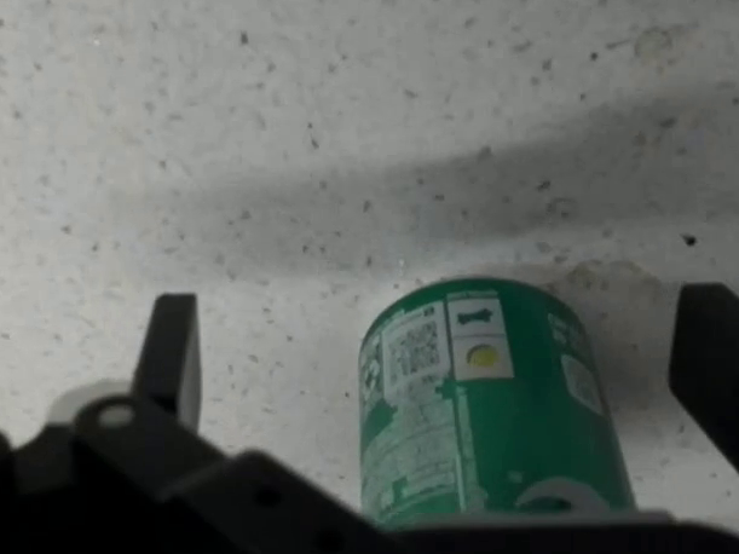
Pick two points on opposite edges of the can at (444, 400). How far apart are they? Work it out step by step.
Actual size ≈ 5.4 cm
Edges: (359, 406), (602, 391)
Size in pixels = √((602 - 359)² + (406 - 391)²) = 243 px
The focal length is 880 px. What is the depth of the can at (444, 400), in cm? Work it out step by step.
Depth = focal length · actual size / size in pixels = 880 · 5.4 / 243 = 19.6 cm
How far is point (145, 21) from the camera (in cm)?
17.7
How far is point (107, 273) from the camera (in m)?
0.221
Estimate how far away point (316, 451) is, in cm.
26.1
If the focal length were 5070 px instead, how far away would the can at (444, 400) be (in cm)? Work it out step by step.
Depth = focal length · actual size / size in pixels = 5070 · 5.4 / 243 = 112.7 cm
